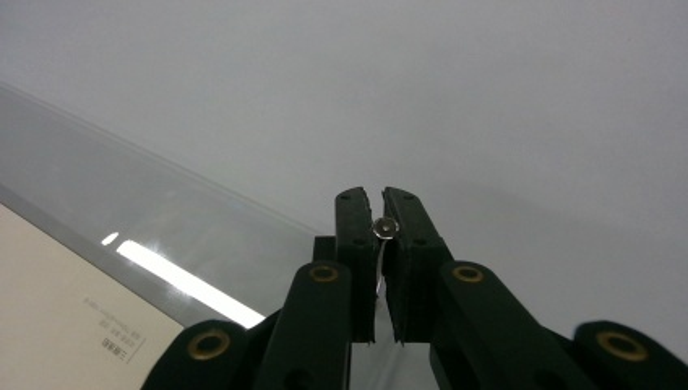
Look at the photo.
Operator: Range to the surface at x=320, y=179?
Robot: Maybe 15.6cm.
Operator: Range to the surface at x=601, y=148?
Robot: Maybe 15.3cm.
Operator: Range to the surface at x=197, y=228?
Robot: Maybe 15.0cm.
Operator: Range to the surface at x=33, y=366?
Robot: Maybe 13.4cm.
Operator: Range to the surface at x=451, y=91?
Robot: Maybe 16.9cm.
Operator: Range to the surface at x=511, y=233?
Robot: Maybe 14.1cm.
